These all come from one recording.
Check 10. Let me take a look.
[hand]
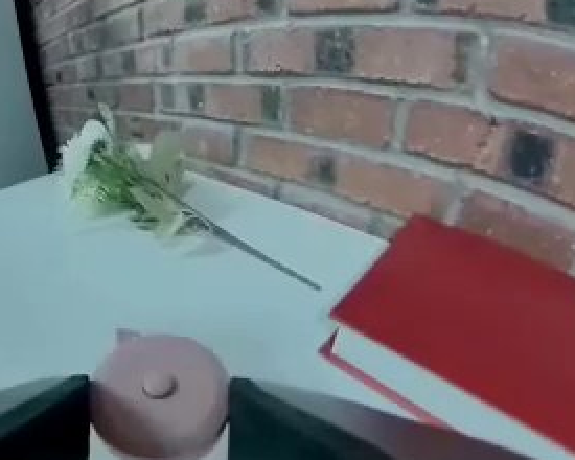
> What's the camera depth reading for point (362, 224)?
Around 34.5 cm
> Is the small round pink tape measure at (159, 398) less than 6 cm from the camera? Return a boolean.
False
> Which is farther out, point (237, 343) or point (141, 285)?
Point (141, 285)
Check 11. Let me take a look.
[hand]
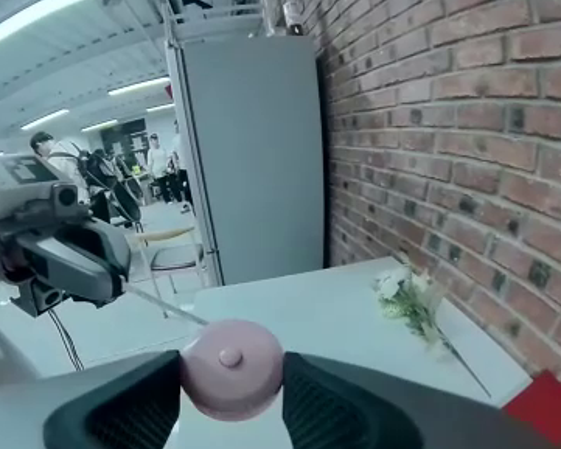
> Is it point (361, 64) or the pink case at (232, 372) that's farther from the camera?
Point (361, 64)
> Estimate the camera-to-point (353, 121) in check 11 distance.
Around 81.7 cm
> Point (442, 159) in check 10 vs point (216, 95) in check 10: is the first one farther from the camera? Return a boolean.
False
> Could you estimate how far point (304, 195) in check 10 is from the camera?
Around 37.2 cm
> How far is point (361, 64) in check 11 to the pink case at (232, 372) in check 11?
Around 88.2 cm
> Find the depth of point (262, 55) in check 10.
Around 32.8 cm
